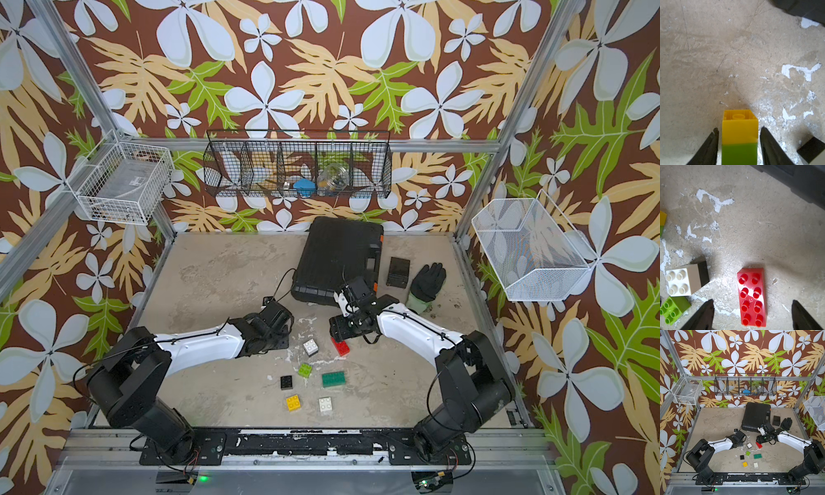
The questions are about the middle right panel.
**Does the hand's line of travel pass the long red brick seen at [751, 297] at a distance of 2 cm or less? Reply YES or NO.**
NO

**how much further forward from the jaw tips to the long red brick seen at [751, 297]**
3.5 cm

